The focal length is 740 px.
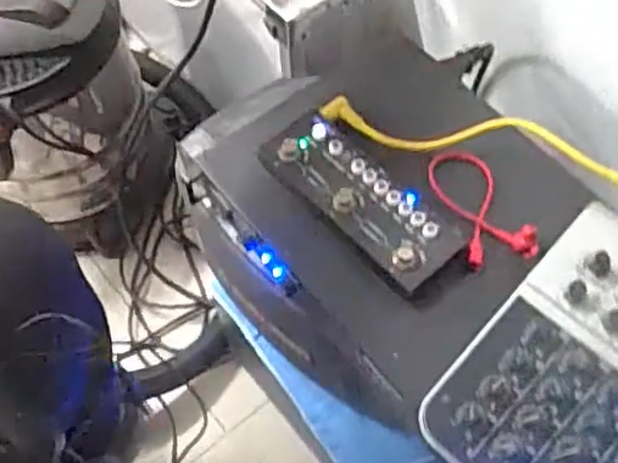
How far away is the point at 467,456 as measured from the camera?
441 mm

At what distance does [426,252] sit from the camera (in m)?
0.520

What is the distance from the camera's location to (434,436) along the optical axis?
0.445 meters

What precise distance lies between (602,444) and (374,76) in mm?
356

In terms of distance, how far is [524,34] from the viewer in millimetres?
804

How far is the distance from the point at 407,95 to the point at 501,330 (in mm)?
251

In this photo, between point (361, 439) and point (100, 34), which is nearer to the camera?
point (361, 439)

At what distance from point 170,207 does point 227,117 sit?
419 mm

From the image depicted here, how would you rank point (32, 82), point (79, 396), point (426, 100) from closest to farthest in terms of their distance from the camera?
point (79, 396) < point (426, 100) < point (32, 82)

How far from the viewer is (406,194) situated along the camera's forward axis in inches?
21.12

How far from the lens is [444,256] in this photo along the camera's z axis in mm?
521

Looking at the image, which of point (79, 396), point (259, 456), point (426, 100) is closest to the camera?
point (79, 396)

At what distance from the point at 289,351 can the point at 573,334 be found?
11.36 inches

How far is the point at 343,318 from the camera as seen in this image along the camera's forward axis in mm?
548

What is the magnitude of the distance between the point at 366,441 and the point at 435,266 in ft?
0.821

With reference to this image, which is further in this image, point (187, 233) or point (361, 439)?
point (187, 233)

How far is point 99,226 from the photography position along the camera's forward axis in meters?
1.056

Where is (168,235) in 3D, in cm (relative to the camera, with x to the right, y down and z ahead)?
(-20.0, 0.6, 105.0)

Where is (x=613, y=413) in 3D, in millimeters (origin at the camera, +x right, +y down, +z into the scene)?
(177, 106, 436)

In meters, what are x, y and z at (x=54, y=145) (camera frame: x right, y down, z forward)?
(-0.288, -0.097, 0.829)

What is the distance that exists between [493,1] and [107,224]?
23.83 inches

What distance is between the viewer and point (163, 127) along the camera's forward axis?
1.112 meters
